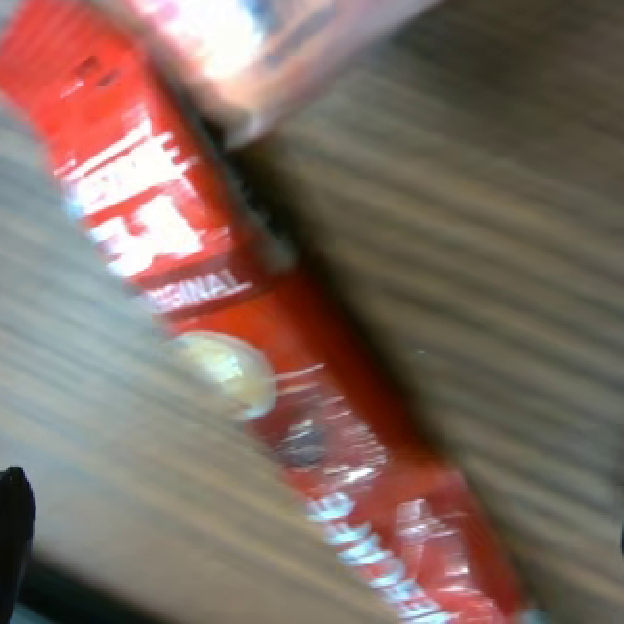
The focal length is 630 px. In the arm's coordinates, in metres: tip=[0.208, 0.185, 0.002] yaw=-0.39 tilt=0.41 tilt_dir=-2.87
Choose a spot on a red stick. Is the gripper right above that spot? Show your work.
Red stick: pixel (240, 365)
Spot straight below the gripper: (337, 482)
Error right in the picture ≈ -0.015 m
Error up in the picture ≈ 0.021 m
Picture right, in the arm's axes = (cos(yaw), sin(yaw)) = (cos(-0.39), sin(-0.39)) = (0.925, -0.380)
Picture up, in the arm's axes = (-sin(yaw), cos(yaw)) = (0.380, 0.925)
Move = error right × picture right + error up × picture up = -0.015 × (0.925, -0.380) + 0.021 × (0.380, 0.925) = (-0.006, 0.025) m
Target = tip + move = (0.208, 0.185) + (-0.006, 0.025) = (0.202, 0.210) m
Length of the move = √((-0.006)² + 0.025²) = 0.026 m
Lined up (within 0.02 m)? 0.026 ≥ 0.02, so no
